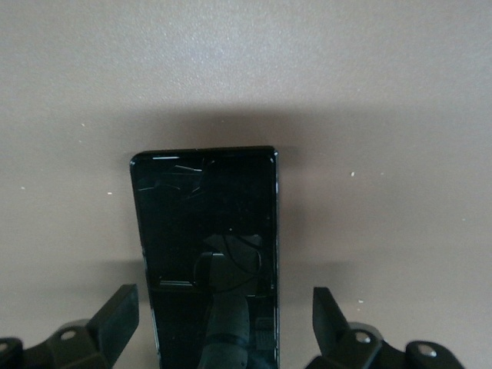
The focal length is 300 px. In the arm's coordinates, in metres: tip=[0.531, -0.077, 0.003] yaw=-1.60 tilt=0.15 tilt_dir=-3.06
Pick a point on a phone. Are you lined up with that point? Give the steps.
Phone: at (206, 223)
Going straight down, the gripper lands at: (228, 293)
Offset right in the image ≈ -0.009 m
Offset up in the image ≈ 0.046 m
Image right, in the arm's axes = (cos(yaw), sin(yaw)) = (cos(-1.60), sin(-1.60)) = (-0.029, -1.000)
Image up, in the arm's axes = (-sin(yaw), cos(yaw)) = (1.000, -0.029)
Move = offset right × image right + offset up × image up = -0.009 × (-0.029, -1.000) + 0.046 × (1.000, -0.029) = (0.046, 0.008) m
Target = tip + move = (0.531, -0.077) + (0.046, 0.008) = (0.577, -0.069) m
Length of the move = √(0.046² + 0.008²) = 0.047 m
Lined up (within 0.02 m)? 0.047 ≥ 0.02, so no
